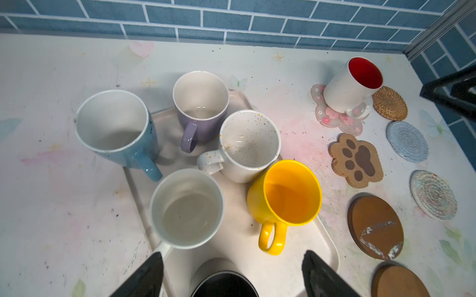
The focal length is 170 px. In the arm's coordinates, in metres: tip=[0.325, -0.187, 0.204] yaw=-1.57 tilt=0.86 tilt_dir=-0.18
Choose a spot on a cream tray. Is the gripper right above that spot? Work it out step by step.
Cream tray: pixel (331, 244)
Going straight down, the gripper lands at: (209, 237)
Gap right in the image ≈ 0.214 m
Gap up in the image ≈ -0.013 m
Image right, in the arm's axes = (cos(yaw), sin(yaw)) = (cos(-1.57), sin(-1.57)) = (0.001, -1.000)
Image up, in the arm's axes = (-sin(yaw), cos(yaw)) = (1.000, 0.001)
Move = gap right × image right + gap up × image up = 0.214 × (0.001, -1.000) + (-0.013) × (1.000, 0.001) = (-0.013, -0.214) m
New position = tip + move = (0.325, -0.187) + (-0.013, -0.214) = (0.312, -0.401) m
Distance to move = √((-0.013)² + (-0.214)²) = 0.214 m
Lined up (within 0.02 m)? 0.214 ≥ 0.02, so no
